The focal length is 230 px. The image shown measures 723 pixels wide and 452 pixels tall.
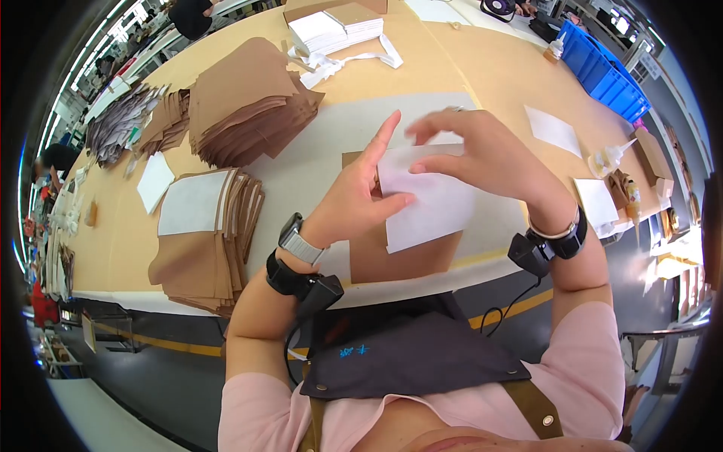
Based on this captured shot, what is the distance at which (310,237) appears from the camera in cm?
24.7

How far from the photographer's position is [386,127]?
224mm

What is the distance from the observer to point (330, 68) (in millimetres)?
452

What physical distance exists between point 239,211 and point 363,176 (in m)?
0.23

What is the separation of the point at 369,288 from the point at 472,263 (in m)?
0.17

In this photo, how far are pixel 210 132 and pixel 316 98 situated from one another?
23.4 centimetres

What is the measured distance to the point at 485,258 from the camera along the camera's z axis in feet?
1.10

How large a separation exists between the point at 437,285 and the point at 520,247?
159 mm

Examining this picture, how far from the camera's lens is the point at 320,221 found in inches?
9.38

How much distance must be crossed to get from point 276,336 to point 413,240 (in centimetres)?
22.4

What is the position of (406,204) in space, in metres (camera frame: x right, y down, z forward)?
(0.044, -0.030, 0.255)

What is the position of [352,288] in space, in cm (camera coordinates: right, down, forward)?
(-2.2, 8.4, 33.1)

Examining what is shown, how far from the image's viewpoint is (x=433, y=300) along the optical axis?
1.539ft

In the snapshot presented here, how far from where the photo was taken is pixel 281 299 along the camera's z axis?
25.9 centimetres

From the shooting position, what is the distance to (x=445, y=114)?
182mm

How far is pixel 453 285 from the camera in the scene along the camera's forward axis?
1.128ft

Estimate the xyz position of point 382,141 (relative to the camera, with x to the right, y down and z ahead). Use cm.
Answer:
(1.6, -9.1, 22.4)
